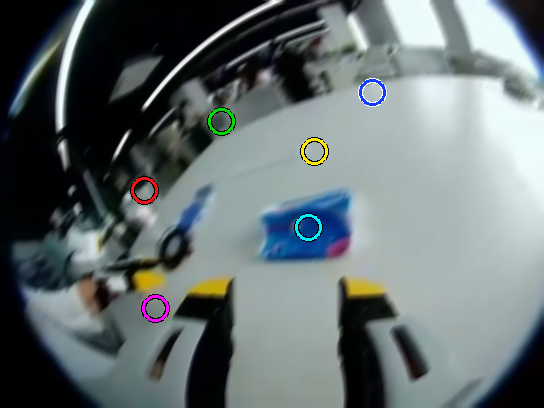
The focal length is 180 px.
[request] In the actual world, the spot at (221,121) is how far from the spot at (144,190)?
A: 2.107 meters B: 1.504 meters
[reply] B
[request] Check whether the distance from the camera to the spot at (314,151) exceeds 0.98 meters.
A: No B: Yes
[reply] A
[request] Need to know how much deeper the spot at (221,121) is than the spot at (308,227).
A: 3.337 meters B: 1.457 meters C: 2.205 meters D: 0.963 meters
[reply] C
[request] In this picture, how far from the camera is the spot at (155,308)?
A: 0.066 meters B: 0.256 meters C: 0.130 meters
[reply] B
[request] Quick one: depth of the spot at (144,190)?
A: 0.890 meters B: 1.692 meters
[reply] B
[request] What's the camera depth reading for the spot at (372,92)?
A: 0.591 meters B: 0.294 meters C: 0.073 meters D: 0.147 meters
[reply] A
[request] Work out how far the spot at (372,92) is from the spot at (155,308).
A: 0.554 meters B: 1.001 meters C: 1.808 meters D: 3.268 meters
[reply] B
